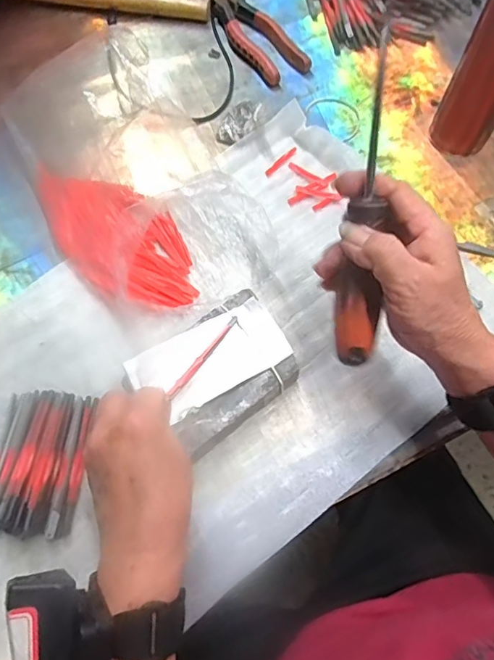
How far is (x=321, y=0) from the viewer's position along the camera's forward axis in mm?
607

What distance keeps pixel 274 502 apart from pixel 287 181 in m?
0.308

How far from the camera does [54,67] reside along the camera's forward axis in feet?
1.462

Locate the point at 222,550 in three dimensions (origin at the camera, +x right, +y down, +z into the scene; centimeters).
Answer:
(-1.7, 15.2, 33.5)

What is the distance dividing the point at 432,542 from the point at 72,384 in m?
0.332

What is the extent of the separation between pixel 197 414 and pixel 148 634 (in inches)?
5.85

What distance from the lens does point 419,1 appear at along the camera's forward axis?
0.593 m

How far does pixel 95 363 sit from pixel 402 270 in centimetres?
26.2

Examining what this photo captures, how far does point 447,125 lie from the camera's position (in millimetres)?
508

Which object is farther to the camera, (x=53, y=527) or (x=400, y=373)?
(x=400, y=373)

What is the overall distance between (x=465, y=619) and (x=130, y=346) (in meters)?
0.304

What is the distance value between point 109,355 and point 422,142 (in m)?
0.386

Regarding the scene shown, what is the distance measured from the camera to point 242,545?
0.339 metres

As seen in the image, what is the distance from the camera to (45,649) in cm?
22.0

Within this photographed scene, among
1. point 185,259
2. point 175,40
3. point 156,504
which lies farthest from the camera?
point 175,40

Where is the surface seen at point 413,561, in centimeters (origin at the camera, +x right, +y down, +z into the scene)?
(14.2, 19.8, 42.1)

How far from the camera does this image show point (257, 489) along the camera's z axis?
1.205 ft

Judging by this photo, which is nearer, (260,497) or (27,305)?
(260,497)

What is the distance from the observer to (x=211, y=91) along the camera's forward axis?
553 millimetres

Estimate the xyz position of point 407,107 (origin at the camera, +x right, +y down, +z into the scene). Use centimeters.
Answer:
(17.7, -24.4, 55.3)

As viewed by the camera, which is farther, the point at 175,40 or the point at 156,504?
the point at 175,40

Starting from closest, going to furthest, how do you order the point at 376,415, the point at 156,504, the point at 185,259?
the point at 156,504 → the point at 376,415 → the point at 185,259

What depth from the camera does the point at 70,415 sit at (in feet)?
1.261
